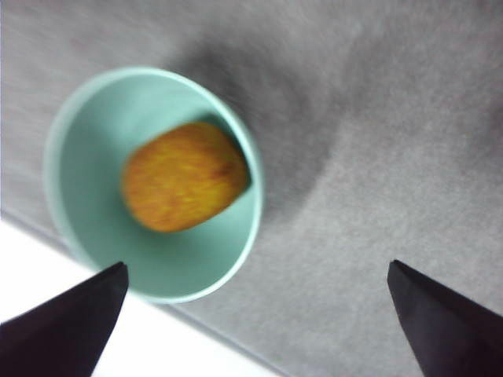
Cutting the print down the middle and keeping only the left piece, would you still have most of the mint-green bowl located at (x=126, y=106)?
Answer: Yes
Suppose the photo fades out column by column, beginning on the left. Is the mint-green bowl located at (x=126, y=106) gone before the middle of the picture?
Answer: Yes
